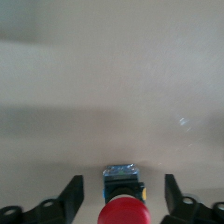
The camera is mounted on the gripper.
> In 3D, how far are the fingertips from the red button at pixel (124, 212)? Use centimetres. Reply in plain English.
The gap is 4 cm.
